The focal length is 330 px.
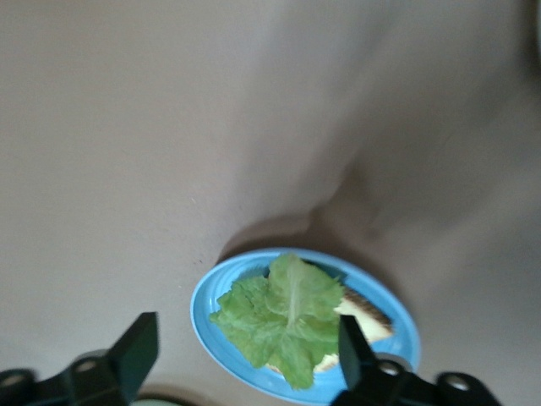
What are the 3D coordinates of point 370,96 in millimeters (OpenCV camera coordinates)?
(59, -65, 195)

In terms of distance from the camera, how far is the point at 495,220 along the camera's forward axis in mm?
215

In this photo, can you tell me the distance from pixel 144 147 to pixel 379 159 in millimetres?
174

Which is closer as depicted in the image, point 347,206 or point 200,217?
point 347,206

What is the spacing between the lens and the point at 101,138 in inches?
10.16

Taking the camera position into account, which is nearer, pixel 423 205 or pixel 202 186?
pixel 423 205

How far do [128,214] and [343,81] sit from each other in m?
0.215

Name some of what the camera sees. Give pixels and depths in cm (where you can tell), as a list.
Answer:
- ruffled green lettuce leaf [283, 317]: 21.0 cm
- blue plate [204, 319]

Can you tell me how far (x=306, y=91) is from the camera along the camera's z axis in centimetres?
20.3

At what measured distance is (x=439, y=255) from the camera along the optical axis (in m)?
0.239

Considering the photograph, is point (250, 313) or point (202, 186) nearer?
point (250, 313)

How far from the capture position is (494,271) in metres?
0.234

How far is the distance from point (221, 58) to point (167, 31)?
3.8 centimetres

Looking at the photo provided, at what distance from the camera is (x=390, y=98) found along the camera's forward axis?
19.2 cm

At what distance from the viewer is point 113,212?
297 mm

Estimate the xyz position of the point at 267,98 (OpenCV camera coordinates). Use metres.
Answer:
(-0.003, -0.068, 0.211)

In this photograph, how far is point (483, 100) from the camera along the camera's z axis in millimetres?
180

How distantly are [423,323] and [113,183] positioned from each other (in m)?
0.290
